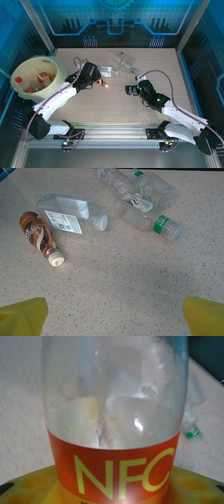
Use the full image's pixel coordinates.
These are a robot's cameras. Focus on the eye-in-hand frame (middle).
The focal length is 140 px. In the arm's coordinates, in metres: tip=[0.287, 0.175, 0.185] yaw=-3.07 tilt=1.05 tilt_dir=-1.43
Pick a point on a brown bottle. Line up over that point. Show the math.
Brown bottle: pixel (36, 236)
Spot straight below the gripper: (127, 328)
Gap right in the picture ≈ -0.193 m
Gap up in the picture ≈ 0.184 m
Picture right, in the arm's axes = (cos(yaw), sin(yaw)) = (cos(-3.07), sin(-3.07)) = (-0.997, -0.072)
Picture up, in the arm's axes = (-sin(yaw), cos(yaw)) = (0.072, -0.997)
Move = gap right * picture right + gap up * picture up = -0.193 * (-0.997, -0.072) + 0.184 * (0.072, -0.997) = (0.206, -0.170) m
New position = tip + move = (0.287, 0.175) + (0.206, -0.170) = (0.493, 0.005) m
Distance to move = sqrt(0.206^2 + (-0.170)^2) = 0.267 m
Already lined up (within 0.02 m)? 0.267 >= 0.02, so no
